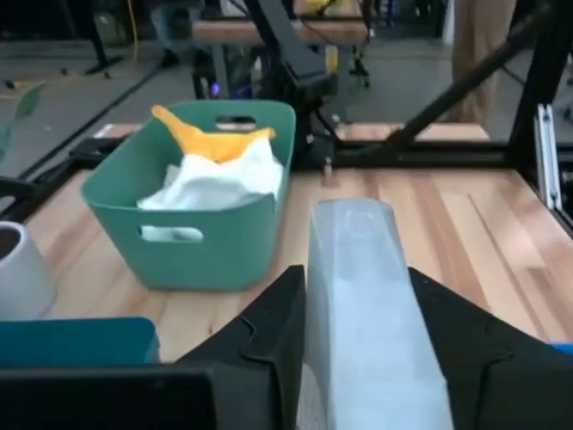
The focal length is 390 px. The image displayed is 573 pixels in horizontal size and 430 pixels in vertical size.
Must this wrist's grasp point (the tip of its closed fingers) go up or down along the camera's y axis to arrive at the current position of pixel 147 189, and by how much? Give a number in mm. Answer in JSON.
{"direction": "up", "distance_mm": 52}

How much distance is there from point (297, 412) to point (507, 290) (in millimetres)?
390

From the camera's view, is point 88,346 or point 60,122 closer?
point 88,346

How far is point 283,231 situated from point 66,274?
256 millimetres

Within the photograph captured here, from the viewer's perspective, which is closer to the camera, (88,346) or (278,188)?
(88,346)

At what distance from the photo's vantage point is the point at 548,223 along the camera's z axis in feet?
1.582

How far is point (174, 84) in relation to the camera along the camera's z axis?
12.277 feet

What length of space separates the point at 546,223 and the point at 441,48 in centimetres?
471.8

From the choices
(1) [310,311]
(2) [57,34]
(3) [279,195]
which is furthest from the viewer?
(2) [57,34]

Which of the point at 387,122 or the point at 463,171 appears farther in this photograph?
the point at 387,122

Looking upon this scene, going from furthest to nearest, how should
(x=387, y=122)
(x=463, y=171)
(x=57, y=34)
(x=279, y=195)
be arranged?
(x=57, y=34) → (x=387, y=122) → (x=463, y=171) → (x=279, y=195)

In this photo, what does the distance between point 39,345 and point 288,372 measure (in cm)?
33.5

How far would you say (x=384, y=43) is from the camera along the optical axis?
4.495m

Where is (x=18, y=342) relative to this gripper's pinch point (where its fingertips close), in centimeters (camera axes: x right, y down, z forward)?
(-23.4, 8.2, 21.9)

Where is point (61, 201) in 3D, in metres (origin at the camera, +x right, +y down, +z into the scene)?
(-0.329, -0.020, 0.596)

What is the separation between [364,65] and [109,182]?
3967mm

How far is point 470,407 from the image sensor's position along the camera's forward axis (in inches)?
2.39

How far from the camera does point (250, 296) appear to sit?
414mm

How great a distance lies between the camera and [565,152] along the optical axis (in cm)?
60.7

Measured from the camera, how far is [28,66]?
14.255 ft

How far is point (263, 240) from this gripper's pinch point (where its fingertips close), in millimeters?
290

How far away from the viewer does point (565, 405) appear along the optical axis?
4.0 centimetres

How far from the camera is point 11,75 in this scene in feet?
13.368

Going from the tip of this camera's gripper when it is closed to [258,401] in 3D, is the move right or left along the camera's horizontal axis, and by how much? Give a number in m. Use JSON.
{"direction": "left", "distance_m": 0.023}

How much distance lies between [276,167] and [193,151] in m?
0.101

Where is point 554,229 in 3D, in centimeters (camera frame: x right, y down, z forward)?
(34.8, 1.9, 47.0)

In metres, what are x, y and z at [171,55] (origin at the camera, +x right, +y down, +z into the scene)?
(-1.201, -1.678, 4.184)
